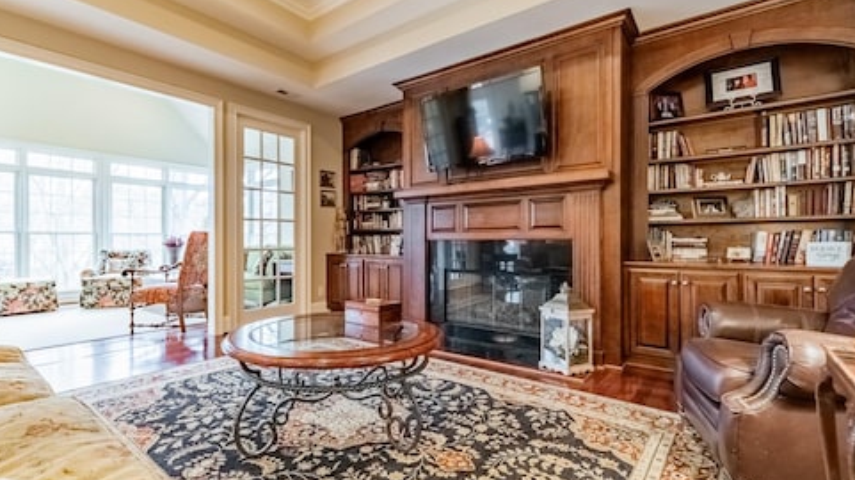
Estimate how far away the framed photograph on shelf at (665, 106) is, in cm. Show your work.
Edge pixels: (650, 107), (683, 107)
Real size ≈ 26.4 cm
Size in pixels = 683 - 650 = 33 px
Focal length ≈ 440 px
Depth = focal length * real size / size in pixels = 440 * 26.4 / 33 = 352.0 cm
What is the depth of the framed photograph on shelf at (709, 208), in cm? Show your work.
Edge pixels: (692, 208), (728, 207)
Real size ≈ 27.5 cm
Size in pixels = sqrt((728 - 692)^2 + (208 - 207)^2) = 36 px
Depth = focal length * real size / size in pixels = 440 * 27.5 / 36 = 336.1 cm
